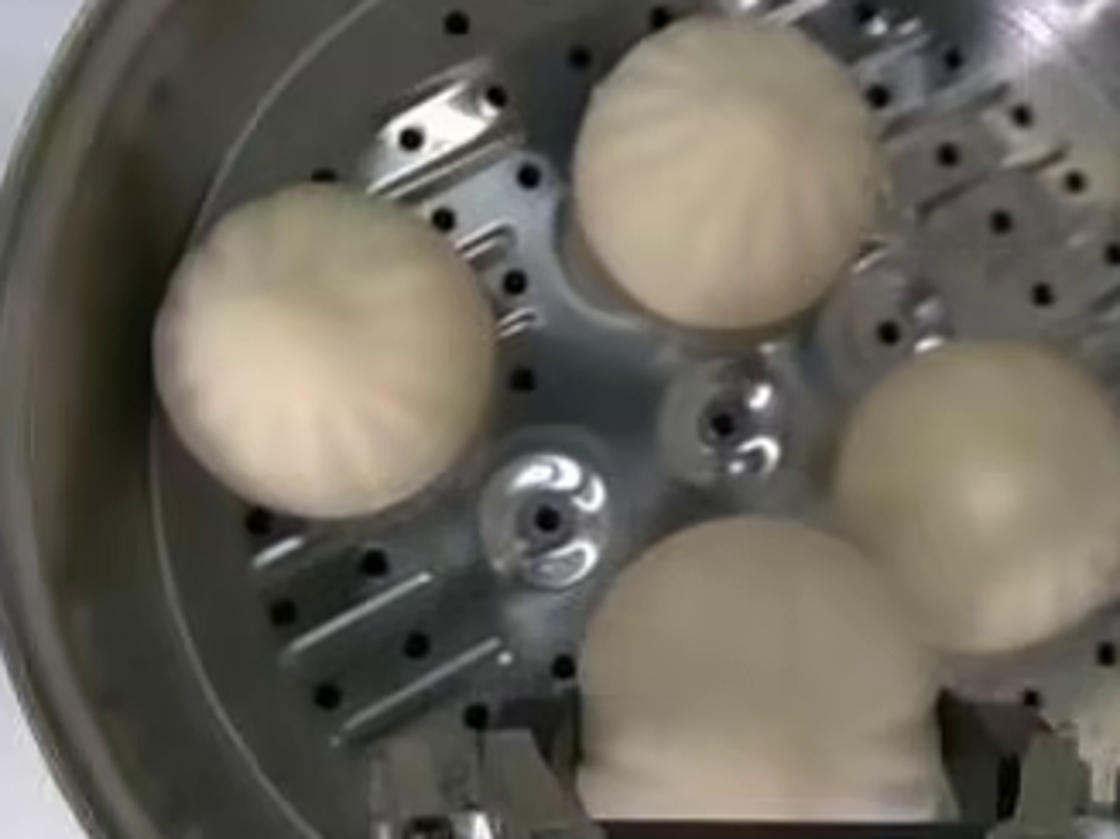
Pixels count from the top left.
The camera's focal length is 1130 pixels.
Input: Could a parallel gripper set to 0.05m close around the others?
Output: No
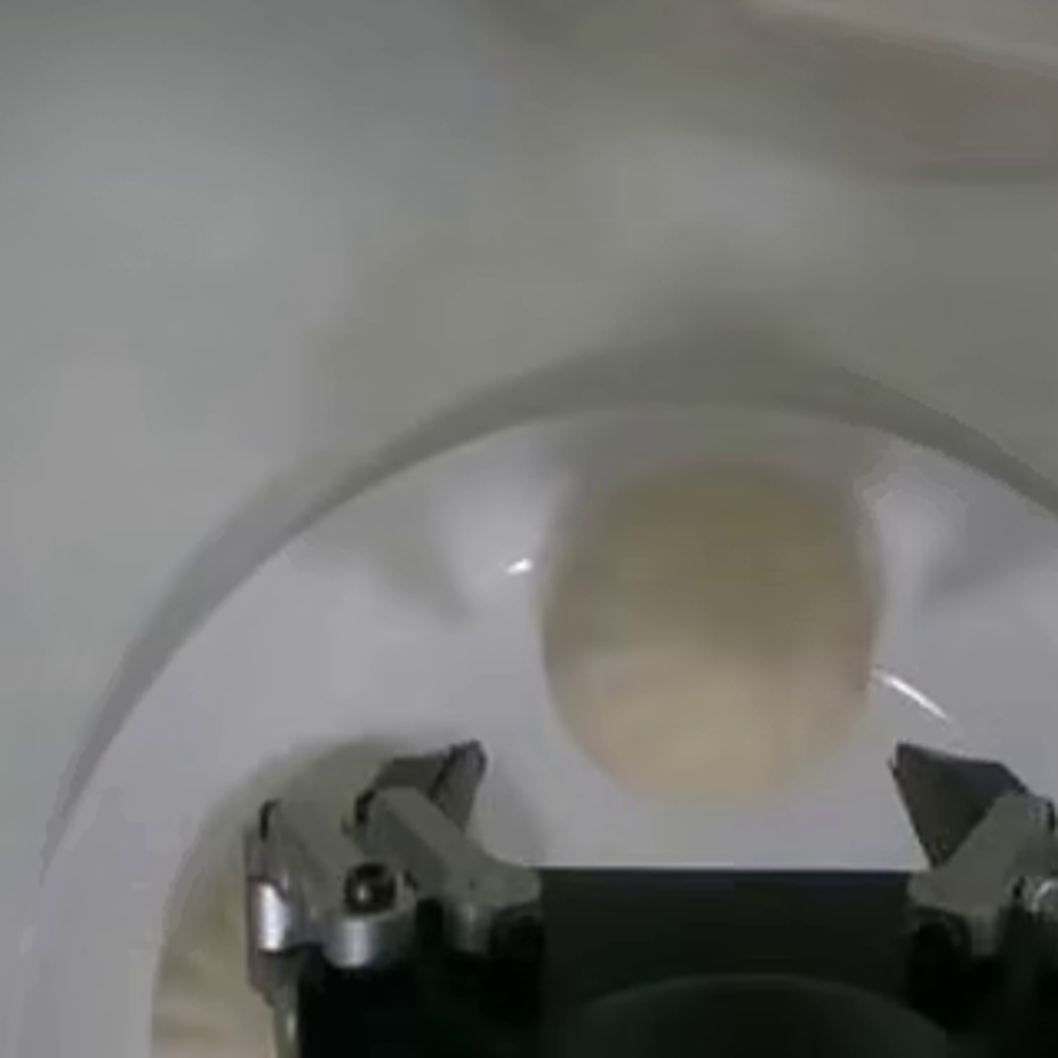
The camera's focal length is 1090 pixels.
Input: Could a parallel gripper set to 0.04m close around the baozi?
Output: No
